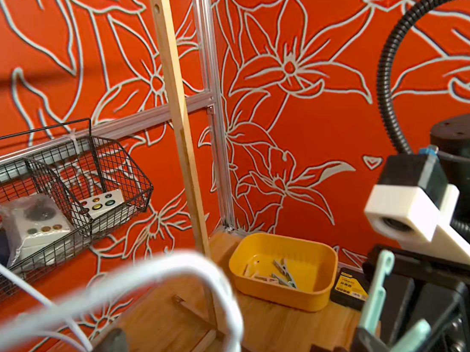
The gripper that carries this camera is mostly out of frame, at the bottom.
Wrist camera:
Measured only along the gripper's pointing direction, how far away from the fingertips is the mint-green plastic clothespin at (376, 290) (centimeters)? 7.3 cm
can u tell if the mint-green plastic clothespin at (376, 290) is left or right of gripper Right
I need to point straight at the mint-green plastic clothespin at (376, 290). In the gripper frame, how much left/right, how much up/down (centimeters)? Right 8.8 cm, then down 5.6 cm
